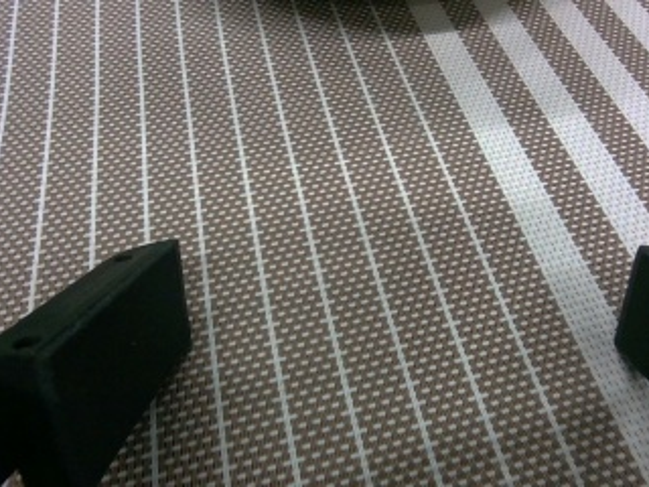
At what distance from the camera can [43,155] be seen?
0.404 feet

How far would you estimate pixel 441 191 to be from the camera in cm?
11.0

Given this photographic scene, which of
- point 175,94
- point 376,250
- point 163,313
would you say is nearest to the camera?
point 163,313

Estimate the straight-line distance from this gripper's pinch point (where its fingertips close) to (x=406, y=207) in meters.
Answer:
0.02

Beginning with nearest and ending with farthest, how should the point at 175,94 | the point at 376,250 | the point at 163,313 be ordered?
the point at 163,313 < the point at 376,250 < the point at 175,94

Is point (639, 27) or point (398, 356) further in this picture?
point (639, 27)

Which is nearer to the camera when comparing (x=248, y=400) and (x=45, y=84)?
(x=248, y=400)

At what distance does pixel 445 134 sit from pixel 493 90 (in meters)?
0.02

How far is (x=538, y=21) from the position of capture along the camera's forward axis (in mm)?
141

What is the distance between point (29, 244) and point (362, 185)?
3.19 inches

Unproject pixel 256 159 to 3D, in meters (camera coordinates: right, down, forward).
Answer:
(-0.018, -0.022, 0.119)

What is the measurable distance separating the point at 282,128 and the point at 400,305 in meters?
0.06

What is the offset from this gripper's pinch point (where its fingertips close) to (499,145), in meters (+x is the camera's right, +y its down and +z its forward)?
(0.029, -0.035, 0.004)

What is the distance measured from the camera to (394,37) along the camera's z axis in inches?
5.50

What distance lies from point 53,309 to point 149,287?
0.55 inches

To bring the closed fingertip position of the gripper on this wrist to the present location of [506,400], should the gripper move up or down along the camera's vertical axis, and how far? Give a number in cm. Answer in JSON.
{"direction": "down", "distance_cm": 2.4}

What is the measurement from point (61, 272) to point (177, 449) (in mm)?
50

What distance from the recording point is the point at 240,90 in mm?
131

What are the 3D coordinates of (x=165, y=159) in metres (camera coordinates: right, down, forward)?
(-0.042, -0.022, 0.120)

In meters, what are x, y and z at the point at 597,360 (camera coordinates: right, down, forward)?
(0.058, 0.025, 0.088)

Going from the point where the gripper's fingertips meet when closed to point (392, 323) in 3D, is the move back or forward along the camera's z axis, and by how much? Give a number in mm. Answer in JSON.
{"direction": "back", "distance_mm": 17}

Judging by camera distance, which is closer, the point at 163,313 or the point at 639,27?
the point at 163,313

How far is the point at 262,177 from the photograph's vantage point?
0.12 meters

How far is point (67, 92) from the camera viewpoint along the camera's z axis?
134 mm

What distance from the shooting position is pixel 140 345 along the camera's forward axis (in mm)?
73

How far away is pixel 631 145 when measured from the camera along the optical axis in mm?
114
